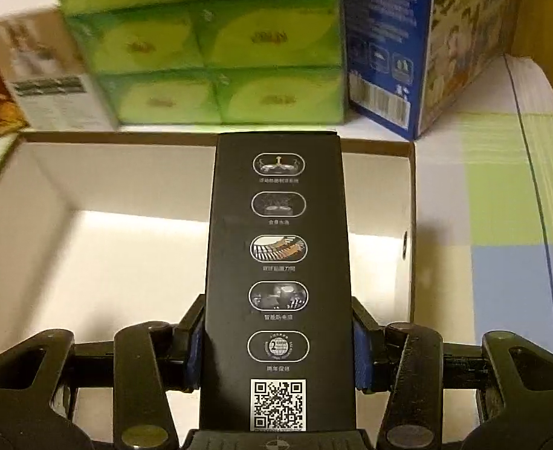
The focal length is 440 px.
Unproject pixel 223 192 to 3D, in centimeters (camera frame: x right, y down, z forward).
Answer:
(-1.6, -0.9, 13.1)

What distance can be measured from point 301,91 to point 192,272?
0.673 feet

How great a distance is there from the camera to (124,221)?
0.431 meters

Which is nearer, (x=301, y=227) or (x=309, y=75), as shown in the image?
(x=301, y=227)

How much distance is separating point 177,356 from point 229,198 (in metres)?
0.051

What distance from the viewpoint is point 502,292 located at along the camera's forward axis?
0.341 m

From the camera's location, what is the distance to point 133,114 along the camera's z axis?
0.494 meters

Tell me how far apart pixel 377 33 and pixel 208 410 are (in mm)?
368

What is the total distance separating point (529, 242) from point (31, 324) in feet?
1.531

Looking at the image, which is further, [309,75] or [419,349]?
[309,75]

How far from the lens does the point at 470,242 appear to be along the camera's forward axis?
0.372m

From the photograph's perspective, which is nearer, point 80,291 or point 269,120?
point 80,291

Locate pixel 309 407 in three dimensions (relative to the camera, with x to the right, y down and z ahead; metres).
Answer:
(0.008, 0.044, 0.101)

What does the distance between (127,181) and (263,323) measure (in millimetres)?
307

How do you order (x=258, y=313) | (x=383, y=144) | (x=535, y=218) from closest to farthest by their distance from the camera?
(x=258, y=313) → (x=383, y=144) → (x=535, y=218)

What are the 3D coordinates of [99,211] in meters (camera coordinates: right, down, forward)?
(-0.182, -0.012, 0.438)

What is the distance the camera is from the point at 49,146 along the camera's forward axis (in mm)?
361

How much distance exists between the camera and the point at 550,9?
43.9 centimetres

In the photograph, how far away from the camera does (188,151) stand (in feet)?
1.094

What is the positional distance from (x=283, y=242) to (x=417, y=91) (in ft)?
1.062

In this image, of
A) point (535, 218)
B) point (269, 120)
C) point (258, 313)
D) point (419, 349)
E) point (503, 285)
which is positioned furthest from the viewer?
point (269, 120)

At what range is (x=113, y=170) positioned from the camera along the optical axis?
37.4cm

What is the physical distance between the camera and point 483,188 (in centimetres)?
40.3
